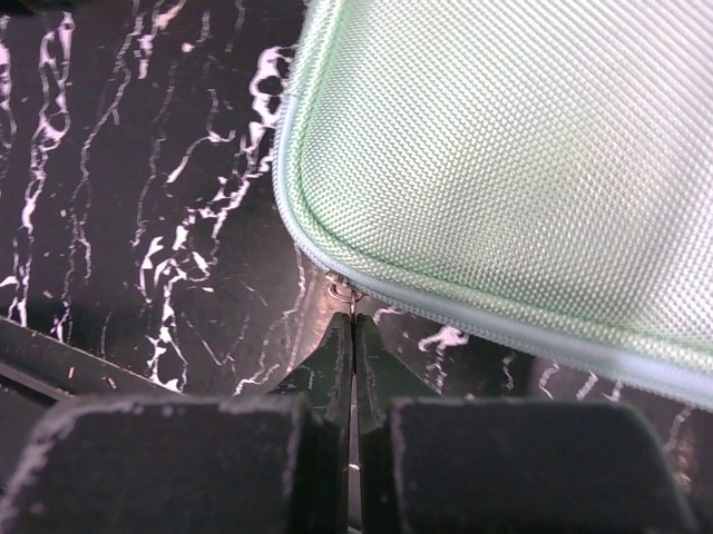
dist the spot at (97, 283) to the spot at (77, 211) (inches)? 1.9
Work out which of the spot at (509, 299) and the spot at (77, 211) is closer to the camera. spot at (509, 299)
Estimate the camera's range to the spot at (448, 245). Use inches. 4.9
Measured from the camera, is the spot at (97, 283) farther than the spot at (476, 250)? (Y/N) Y.
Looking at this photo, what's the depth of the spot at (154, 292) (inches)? 10.1
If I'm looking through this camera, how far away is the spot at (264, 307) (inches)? 9.3
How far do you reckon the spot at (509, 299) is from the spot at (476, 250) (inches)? 0.7
